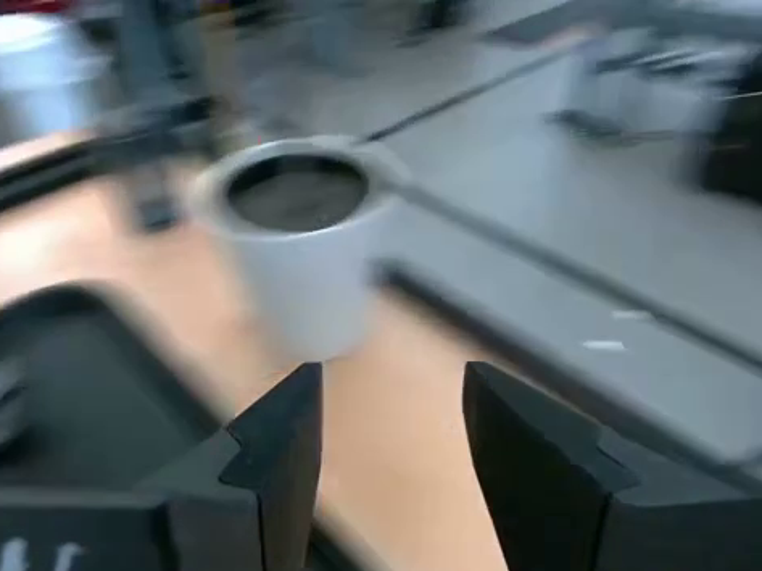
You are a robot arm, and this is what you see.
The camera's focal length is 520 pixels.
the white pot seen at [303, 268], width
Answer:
11.9 cm.
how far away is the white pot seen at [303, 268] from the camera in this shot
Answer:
32.7 cm.
